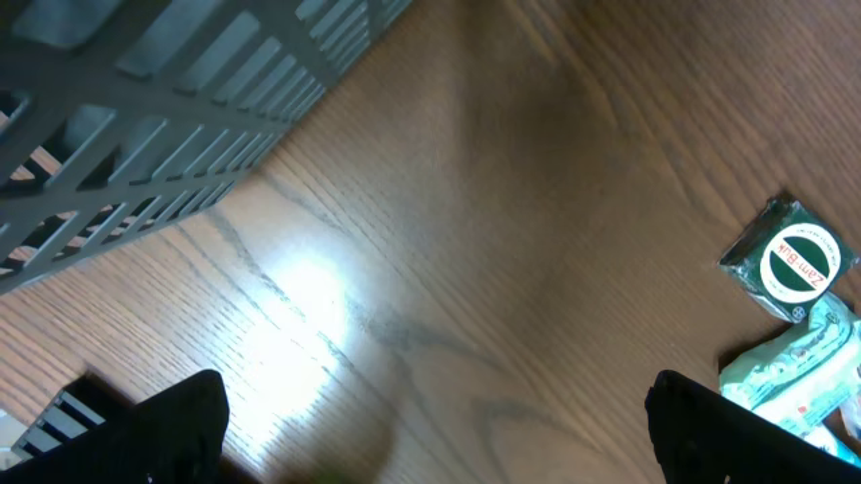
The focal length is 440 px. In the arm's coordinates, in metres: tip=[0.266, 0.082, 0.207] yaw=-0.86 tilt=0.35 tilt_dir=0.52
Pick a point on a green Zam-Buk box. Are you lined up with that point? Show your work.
Green Zam-Buk box: at (787, 257)
Going straight down, the gripper lands at: (412, 254)
Error right in the picture ≈ 0.257 m
Error up in the picture ≈ 0.002 m
Picture right, in the arm's axes = (cos(yaw), sin(yaw)) = (cos(-0.86), sin(-0.86)) = (0.652, -0.758)
Picture up, in the arm's axes = (-sin(yaw), cos(yaw)) = (0.758, 0.652)
Move = error right × picture right + error up × picture up = 0.257 × (0.652, -0.758) + 0.002 × (0.758, 0.652) = (0.169, -0.194) m
Target = tip + move = (0.266, 0.082) + (0.169, -0.194) = (0.435, -0.112) m
Distance to move = √(0.169² + (-0.194)²) = 0.257 m
Lined up (within 0.02 m)? 0.257 ≥ 0.02, so no
